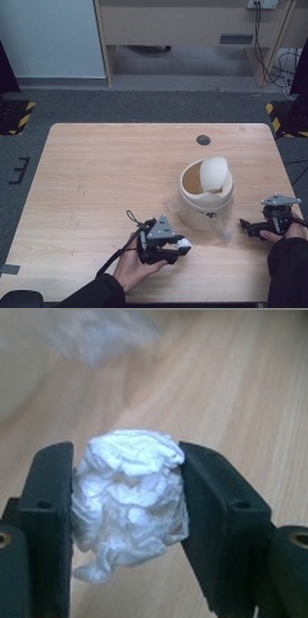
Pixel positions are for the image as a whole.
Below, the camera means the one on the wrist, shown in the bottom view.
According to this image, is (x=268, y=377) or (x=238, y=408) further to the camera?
(x=268, y=377)

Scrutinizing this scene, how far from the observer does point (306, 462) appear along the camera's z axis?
208 millimetres

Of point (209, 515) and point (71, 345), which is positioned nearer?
point (209, 515)

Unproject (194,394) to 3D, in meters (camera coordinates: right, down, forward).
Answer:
(0.020, -0.037, 0.215)

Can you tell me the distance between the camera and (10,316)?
0.113m

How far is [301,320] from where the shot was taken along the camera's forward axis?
0.286 metres

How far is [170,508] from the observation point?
0.095 m

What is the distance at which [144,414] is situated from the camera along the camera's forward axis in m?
0.197

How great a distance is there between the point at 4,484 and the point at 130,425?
2.59 inches

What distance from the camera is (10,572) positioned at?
0.059 meters

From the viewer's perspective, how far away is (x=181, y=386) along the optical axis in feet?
0.708

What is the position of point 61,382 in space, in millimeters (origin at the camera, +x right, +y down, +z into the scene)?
(-46, -40, 194)

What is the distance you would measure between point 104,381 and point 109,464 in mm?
119

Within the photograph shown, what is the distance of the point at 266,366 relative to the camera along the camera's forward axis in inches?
9.63

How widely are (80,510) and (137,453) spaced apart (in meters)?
0.019

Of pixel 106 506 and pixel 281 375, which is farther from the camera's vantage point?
pixel 281 375
